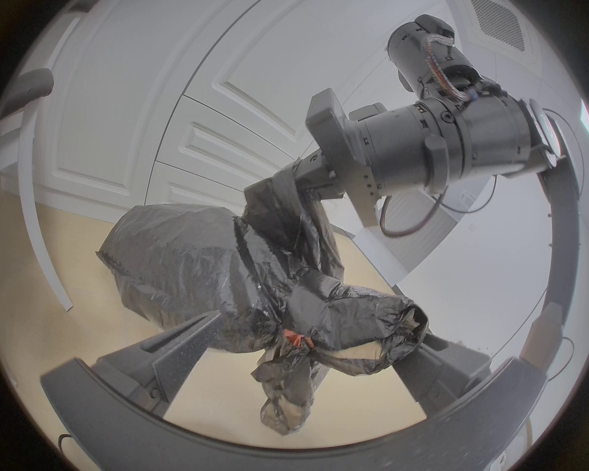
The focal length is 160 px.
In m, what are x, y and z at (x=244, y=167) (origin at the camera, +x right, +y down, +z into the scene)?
(-0.152, -0.212, 0.458)

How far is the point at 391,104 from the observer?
0.472 metres

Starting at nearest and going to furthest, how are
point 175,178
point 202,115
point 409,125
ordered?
point 409,125 < point 202,115 < point 175,178

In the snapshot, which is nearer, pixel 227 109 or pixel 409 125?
pixel 409 125

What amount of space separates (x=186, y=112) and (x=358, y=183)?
0.442 metres

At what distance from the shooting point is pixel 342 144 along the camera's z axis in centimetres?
7.9

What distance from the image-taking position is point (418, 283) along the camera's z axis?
5.418 ft

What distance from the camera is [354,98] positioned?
1.376ft

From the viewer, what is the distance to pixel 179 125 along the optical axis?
28.9cm

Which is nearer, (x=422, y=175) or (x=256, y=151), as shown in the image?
(x=422, y=175)

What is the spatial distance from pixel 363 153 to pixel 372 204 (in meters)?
0.036

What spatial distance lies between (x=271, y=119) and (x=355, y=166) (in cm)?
42.9

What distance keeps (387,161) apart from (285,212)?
0.283ft

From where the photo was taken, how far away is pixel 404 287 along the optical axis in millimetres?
1751

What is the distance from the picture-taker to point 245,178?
19.06 inches

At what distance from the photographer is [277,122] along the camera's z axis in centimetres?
40.2

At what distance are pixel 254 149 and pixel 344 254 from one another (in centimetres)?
150.5

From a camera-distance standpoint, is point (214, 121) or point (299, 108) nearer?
point (214, 121)

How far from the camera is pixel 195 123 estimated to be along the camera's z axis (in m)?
0.307

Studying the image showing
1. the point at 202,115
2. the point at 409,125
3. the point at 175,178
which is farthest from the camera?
the point at 175,178

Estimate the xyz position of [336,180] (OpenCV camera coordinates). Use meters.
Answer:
(0.030, -0.040, 0.107)

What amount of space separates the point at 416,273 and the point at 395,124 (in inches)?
90.03

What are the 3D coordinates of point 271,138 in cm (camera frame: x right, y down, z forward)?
(-6.6, -29.3, 43.0)
